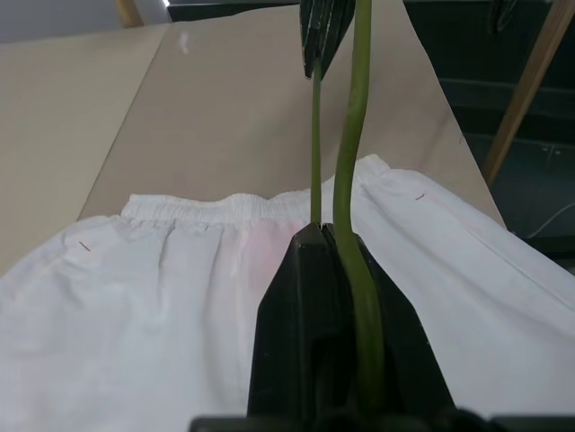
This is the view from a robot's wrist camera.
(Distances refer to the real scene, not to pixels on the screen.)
Between the spot at (367, 350) and the spot at (346, 314), what's the distance?
Answer: 0.7 cm
How far away from the viewer does the spot at (236, 344) sit?
Answer: 23.3 cm
Estimate how far the spot at (236, 344) lies from the spot at (493, 375) in the physical scene.
Answer: 15.7 cm
Estimate the distance between the camera and the spot at (367, 350).
Answer: 6.1 cm
Is the spot at (493, 375) less than 32 cm from the camera?
Answer: Yes
How far is the spot at (346, 314) from me, looking through this camera?
Answer: 6.3 cm
Check whether the distance from the camera to the spot at (524, 357) exceeds 28 cm.
Answer: No
Checking: how far is the spot at (131, 251) from my camera right now?
Answer: 28.9 cm
